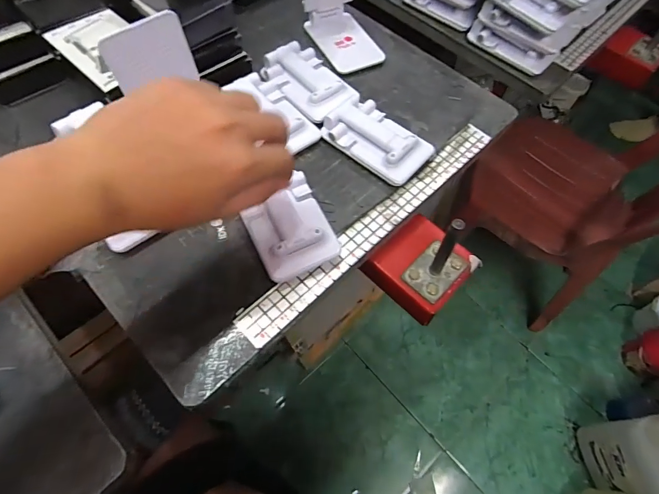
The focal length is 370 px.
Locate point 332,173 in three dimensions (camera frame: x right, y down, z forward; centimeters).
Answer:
(0.4, -7.6, 37.8)

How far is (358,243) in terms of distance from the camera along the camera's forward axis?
0.338m

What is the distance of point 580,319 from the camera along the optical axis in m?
1.101

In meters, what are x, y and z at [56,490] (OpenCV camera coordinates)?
(-0.176, 0.158, 0.260)

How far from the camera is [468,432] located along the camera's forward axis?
0.976m

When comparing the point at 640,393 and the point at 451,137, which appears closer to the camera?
the point at 451,137

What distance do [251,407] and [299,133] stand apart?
885 millimetres

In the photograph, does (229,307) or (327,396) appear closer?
(229,307)

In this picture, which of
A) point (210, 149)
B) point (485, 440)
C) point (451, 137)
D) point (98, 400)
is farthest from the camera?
point (485, 440)

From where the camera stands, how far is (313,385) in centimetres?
108.4

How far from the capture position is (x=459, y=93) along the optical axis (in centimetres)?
42.7

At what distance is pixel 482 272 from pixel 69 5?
112.3 cm

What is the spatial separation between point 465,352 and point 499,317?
0.531ft

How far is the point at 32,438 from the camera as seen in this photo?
0.911ft

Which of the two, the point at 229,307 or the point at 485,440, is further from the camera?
the point at 485,440

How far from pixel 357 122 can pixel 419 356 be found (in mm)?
874

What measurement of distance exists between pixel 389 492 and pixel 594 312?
2.768 ft

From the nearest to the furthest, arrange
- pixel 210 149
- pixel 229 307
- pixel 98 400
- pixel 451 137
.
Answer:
1. pixel 210 149
2. pixel 229 307
3. pixel 451 137
4. pixel 98 400

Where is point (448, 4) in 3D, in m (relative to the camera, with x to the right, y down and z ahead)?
(0.161, -0.325, 0.479)

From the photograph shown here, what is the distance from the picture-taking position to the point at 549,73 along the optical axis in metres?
0.444

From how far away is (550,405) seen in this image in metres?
0.998

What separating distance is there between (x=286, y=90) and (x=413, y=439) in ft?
3.135

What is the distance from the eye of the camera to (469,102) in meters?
0.422
